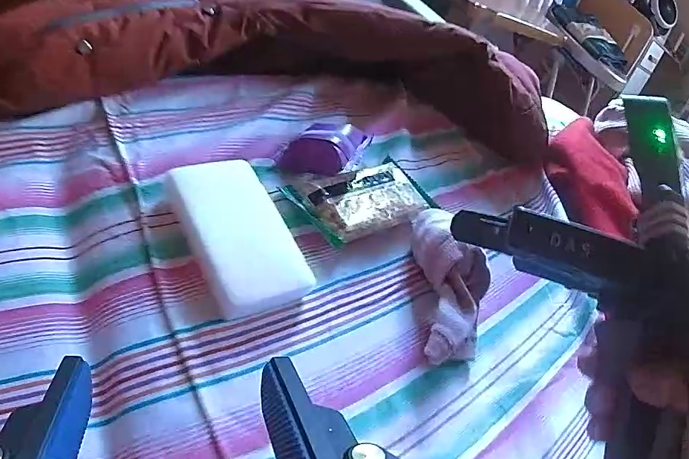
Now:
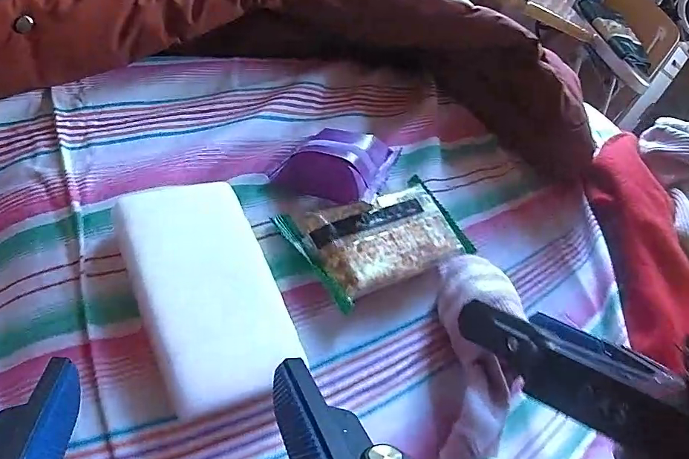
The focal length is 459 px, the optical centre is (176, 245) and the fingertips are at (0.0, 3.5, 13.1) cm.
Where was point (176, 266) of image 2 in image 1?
[216, 217]
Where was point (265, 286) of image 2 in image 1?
[282, 232]
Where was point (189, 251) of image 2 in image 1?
[224, 204]
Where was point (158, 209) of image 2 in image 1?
[200, 178]
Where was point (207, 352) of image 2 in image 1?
[244, 275]
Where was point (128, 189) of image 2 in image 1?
[175, 166]
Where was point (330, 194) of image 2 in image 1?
[320, 170]
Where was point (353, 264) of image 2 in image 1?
[341, 215]
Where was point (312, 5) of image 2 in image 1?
[300, 31]
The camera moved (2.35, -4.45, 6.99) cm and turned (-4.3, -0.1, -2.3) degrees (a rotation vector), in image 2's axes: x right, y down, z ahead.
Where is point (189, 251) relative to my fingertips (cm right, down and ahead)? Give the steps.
In image 1: (224, 204)
Lens distortion: small
Corrected for the turn = (224, 204) rotated by (4.3, 0.1, 2.3) degrees = (228, 171)
Disparity in y = 171 - 251 = -80 px
Pixels from centre = 171 - 245 = -74 px
Depth = (focal length * move down - pixels from centre * move ahead) / disparity = (459 * (-4.45) - (-74) * 6.99) / (-80) = (-2042.55 - (-517.26)) / (-80) = -1525.29 / (-80) = 19.1 cm
Right of the camera = (x - centre x) * depth / focal length = (189 - 176) * 19.1 / 459 = 0.5 cm
Down from the camera = (y - centre y) * depth / focal length = (251 - 245) * 19.1 / 459 = 0.2 cm
From the fingertips = (right, down, depth) - fingertips = (0.5, 0.2, 19.1) - (0.0, 3.5, 13.1) = (0.5, -3.3, 6.0) cm
Between the fingers? no
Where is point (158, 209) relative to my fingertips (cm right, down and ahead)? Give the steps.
In image 1: (200, 178)
Lens distortion: small
Corrected for the turn = (200, 178) rotated by (4.3, 0.1, 2.3) degrees = (205, 143)
Disparity in y = 143 - 209 = -66 px
Pixels from centre = 143 - 245 = -102 px
Depth = (focal length * move down - pixels from centre * move ahead) / disparity = (459 * (-4.45) - (-102) * 6.99) / (-66) = (-2042.55 - (-712.98)) / (-66) = -1329.57 / (-66) = 20.1 cm
Right of the camera = (x - centre x) * depth / focal length = (158 - 176) * 20.1 / 459 = -0.8 cm
Down from the camera = (y - centre y) * depth / focal length = (209 - 245) * 20.1 / 459 = -1.6 cm
From the fingertips = (right, down, depth) - fingertips = (-0.8, -1.6, 20.1) - (0.0, 3.5, 13.1) = (-0.8, -5.1, 7.0) cm
Between the fingers? no
